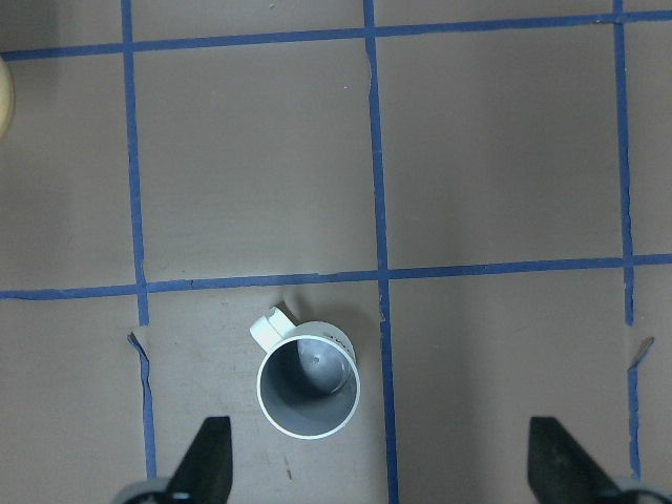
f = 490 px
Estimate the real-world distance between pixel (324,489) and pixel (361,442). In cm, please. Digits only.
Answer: 6.0
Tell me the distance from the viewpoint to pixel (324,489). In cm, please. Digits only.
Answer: 48.7
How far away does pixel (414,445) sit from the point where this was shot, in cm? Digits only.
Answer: 48.4
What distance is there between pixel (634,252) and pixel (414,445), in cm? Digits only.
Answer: 28.9
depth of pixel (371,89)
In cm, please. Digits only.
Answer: 47.9
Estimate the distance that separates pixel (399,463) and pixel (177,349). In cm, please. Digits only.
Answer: 24.9
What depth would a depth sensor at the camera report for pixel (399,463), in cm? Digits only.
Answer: 48.5
